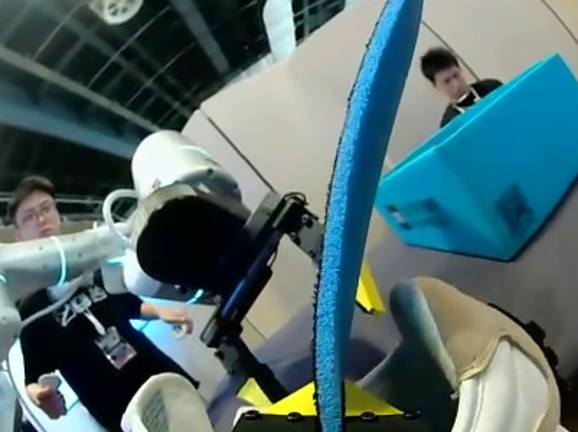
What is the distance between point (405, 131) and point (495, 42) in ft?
2.904

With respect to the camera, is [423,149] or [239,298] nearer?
[239,298]

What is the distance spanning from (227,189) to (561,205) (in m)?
0.362

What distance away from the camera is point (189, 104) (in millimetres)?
5866

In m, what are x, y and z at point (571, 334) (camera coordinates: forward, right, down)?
(0.120, 0.180, 0.068)

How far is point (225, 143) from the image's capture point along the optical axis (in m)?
1.675

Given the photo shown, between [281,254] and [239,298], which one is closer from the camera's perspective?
[239,298]

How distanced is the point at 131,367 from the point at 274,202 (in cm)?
88.2

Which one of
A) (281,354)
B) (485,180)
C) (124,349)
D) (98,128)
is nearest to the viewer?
(485,180)

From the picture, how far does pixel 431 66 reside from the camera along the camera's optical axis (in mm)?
1259

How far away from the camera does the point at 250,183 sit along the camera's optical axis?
1669mm

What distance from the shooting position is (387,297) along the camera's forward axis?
44.4 cm

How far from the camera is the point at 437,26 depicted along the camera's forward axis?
148.3cm

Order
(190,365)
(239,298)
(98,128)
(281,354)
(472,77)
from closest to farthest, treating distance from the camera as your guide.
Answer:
(239,298)
(281,354)
(472,77)
(190,365)
(98,128)

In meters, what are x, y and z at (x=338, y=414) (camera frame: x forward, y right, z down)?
(0.073, 0.013, 0.057)

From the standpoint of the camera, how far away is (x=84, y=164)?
15.759 ft

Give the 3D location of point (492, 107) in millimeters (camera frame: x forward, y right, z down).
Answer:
(255, 205, -127)

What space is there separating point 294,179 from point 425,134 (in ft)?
2.701

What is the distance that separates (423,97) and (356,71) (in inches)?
16.81

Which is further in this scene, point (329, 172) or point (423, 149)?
point (329, 172)

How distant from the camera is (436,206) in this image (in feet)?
1.126

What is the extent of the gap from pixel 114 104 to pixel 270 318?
4.792 metres

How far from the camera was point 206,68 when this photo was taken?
17.356 ft
